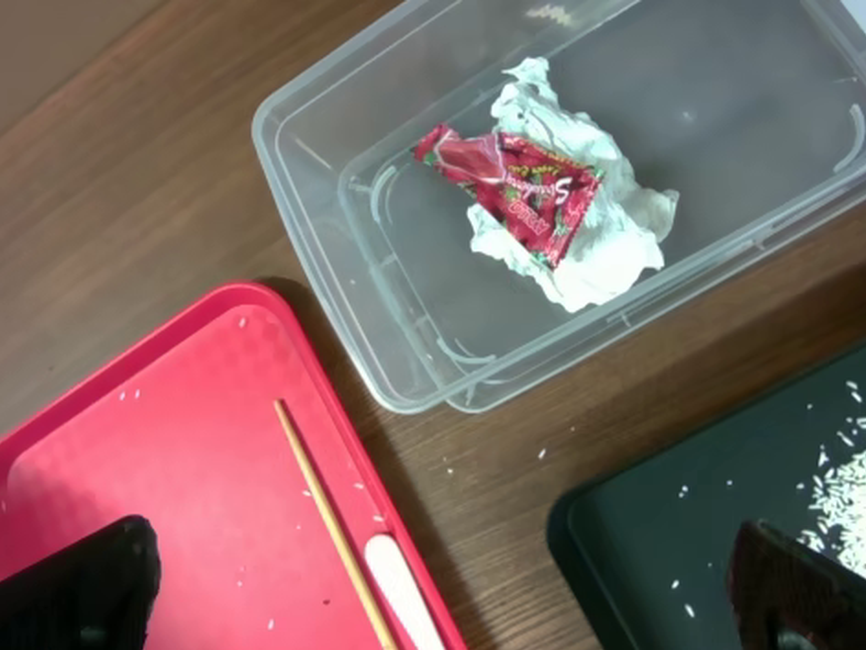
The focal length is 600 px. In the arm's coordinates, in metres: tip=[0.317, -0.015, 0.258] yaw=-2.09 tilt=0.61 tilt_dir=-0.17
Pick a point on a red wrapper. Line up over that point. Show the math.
Red wrapper: at (516, 184)
Spot straight below the gripper: (549, 450)
Offset right in the image ≈ -0.013 m
Offset up in the image ≈ 0.150 m
Image right, in the arm's axes = (cos(yaw), sin(yaw)) = (cos(-2.09), sin(-2.09)) = (-0.496, -0.868)
Image up, in the arm's axes = (-sin(yaw), cos(yaw)) = (0.868, -0.496)
Move = offset right · image right + offset up · image up = -0.013 · (-0.496, -0.868) + 0.150 · (0.868, -0.496) = (0.137, -0.063) m
Goal = tip + move = (0.317, -0.015) + (0.137, -0.063) = (0.454, -0.078) m
Distance to move = √(0.137² + (-0.063)²) = 0.151 m
Lined up to begin with (within 0.02 m)? 0.151 ≥ 0.02, so no
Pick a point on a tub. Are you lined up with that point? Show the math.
Tub: at (393, 349)
Spot straight below the gripper: (549, 450)
Offset right in the image ≈ -0.077 m
Offset up in the image ≈ 0.055 m
Image right, in the arm's axes = (cos(yaw), sin(yaw)) = (cos(-2.09), sin(-2.09)) = (-0.496, -0.868)
Image up, in the arm's axes = (-sin(yaw), cos(yaw)) = (0.868, -0.496)
Move = offset right · image right + offset up · image up = -0.077 · (-0.496, -0.868) + 0.055 · (0.868, -0.496) = (0.086, 0.040) m
Goal = tip + move = (0.317, -0.015) + (0.086, 0.040) = (0.403, 0.025) m
Distance to move = √(0.086² + 0.040²) = 0.095 m
Lined up (within 0.02 m)? 0.095 ≥ 0.02, so no
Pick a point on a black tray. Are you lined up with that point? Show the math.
Black tray: at (688, 533)
Spot straight below the gripper: (549, 450)
Offset right in the image ≈ 0.075 m
Offset up in the image ≈ -0.043 m
Image right, in the arm's axes = (cos(yaw), sin(yaw)) = (cos(-2.09), sin(-2.09)) = (-0.496, -0.868)
Image up, in the arm's axes = (-sin(yaw), cos(yaw)) = (0.868, -0.496)
Move = offset right · image right + offset up · image up = 0.075 · (-0.496, -0.868) + (-0.043) · (0.868, -0.496) = (-0.075, -0.044) m
Goal = tip + move = (0.317, -0.015) + (-0.075, -0.044) = (0.242, -0.059) m
Distance to move = √((-0.075)² + (-0.044)²) = 0.087 m
Lined up (within 0.02 m)? 0.087 ≥ 0.02, so no
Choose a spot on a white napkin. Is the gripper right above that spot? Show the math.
White napkin: at (606, 248)
Spot straight below the gripper: (549, 450)
Offset right in the image ≈ 0.034 m
Offset up in the image ≈ 0.109 m
Image right, in the arm's axes = (cos(yaw), sin(yaw)) = (cos(-2.09), sin(-2.09)) = (-0.496, -0.868)
Image up, in the arm's axes = (-sin(yaw), cos(yaw)) = (0.868, -0.496)
Move = offset right · image right + offset up · image up = 0.034 · (-0.496, -0.868) + 0.109 · (0.868, -0.496) = (0.078, -0.084) m
Goal = tip + move = (0.317, -0.015) + (0.078, -0.084) = (0.395, -0.099) m
Distance to move = √(0.078² + (-0.084)²) = 0.115 m
Lined up (within 0.02 m)? 0.115 ≥ 0.02, so no
